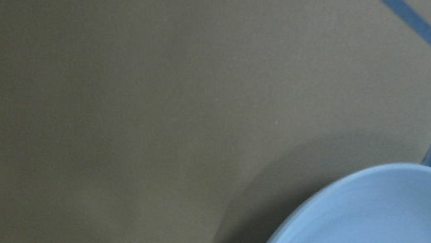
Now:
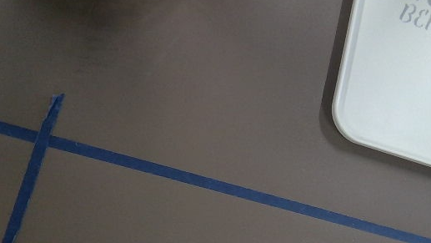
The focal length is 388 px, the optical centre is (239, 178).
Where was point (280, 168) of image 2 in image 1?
out of view
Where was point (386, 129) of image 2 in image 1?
out of view
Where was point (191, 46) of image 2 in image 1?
out of view
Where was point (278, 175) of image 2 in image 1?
out of view
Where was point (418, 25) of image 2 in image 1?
out of view
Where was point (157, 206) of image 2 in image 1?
out of view
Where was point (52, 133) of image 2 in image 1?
out of view
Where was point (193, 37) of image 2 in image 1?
out of view
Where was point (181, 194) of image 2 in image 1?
out of view
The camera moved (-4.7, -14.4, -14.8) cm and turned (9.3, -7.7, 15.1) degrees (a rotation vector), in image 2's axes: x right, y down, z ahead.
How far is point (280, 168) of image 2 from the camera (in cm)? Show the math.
In image 1: out of view, so can't triangulate
Estimated depth ≈ 36.2 cm
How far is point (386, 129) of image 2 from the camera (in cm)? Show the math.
In image 1: out of view, so can't triangulate
Estimated depth ≈ 39.1 cm
